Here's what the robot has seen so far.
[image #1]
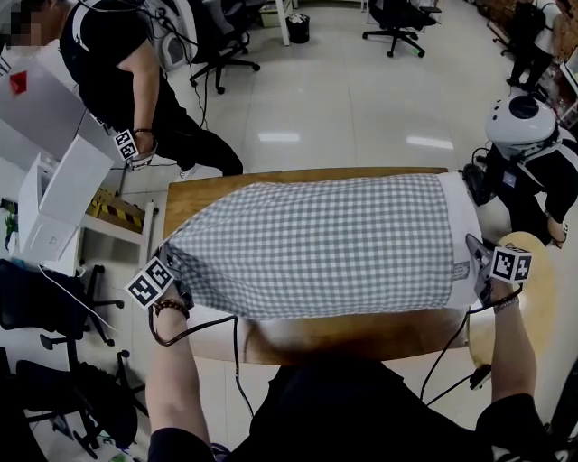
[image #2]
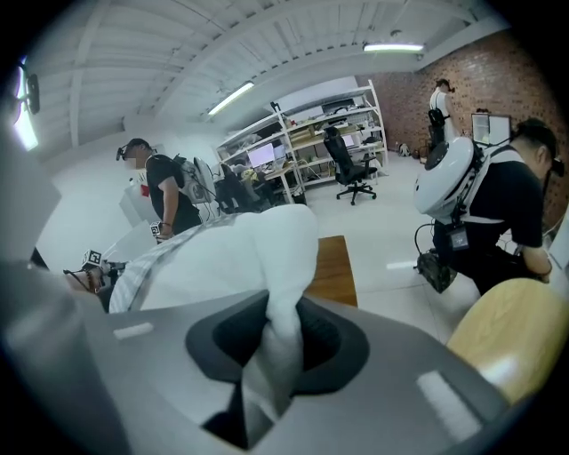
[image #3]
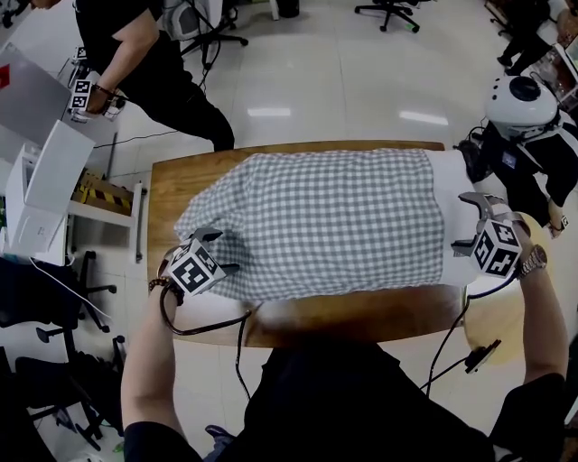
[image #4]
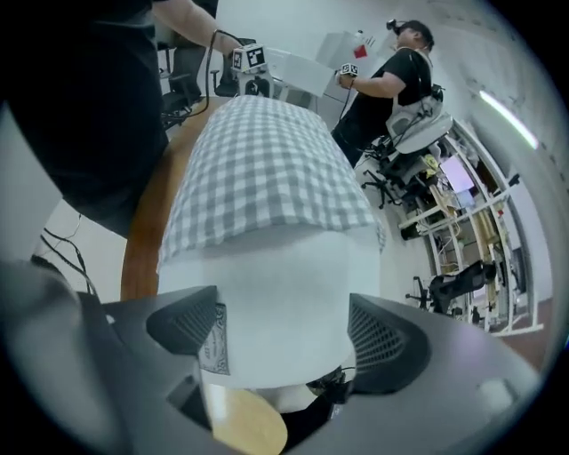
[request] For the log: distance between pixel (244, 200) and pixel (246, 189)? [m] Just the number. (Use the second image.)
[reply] 0.18
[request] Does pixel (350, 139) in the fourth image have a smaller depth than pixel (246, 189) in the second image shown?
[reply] Yes
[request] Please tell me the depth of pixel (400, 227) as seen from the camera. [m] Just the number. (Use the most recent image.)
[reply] 1.71
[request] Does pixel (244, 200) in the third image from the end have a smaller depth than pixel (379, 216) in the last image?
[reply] No
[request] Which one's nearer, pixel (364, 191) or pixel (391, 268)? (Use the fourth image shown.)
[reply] pixel (391, 268)
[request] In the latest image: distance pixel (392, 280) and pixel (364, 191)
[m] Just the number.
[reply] 1.30
